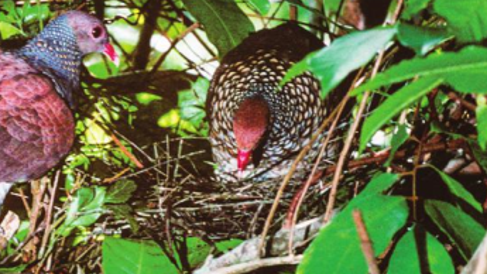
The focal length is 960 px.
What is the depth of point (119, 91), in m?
1.325
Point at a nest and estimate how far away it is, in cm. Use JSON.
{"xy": [203, 198], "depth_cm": 116.8}
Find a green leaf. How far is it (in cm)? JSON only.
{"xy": [345, 253], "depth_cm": 78.7}
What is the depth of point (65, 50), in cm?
109.9
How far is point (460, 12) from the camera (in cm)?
74.6
